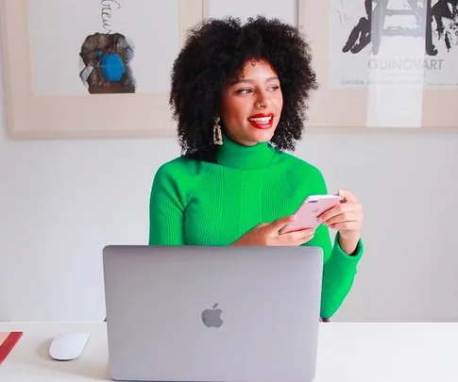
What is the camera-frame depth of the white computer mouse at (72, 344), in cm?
111.6
